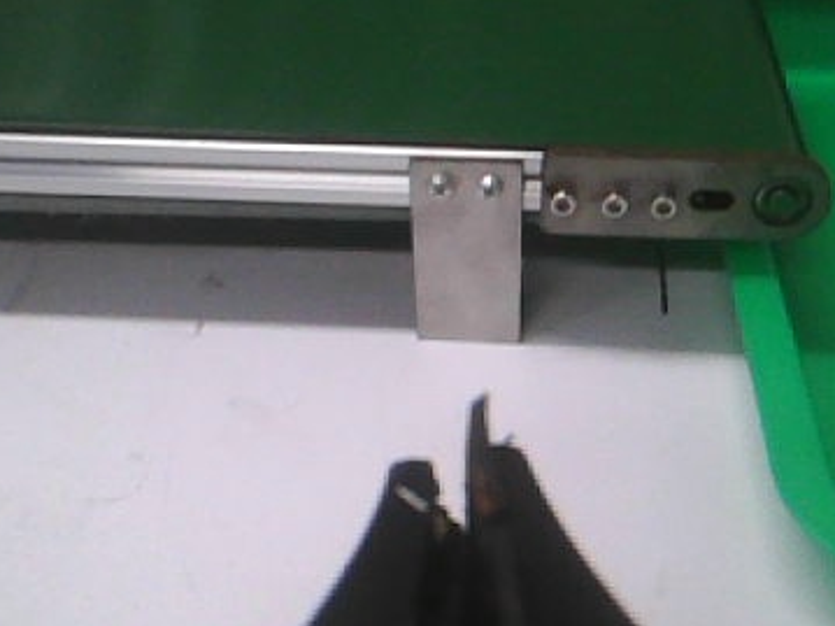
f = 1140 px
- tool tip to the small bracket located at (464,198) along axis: 8.7in
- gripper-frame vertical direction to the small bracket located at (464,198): down
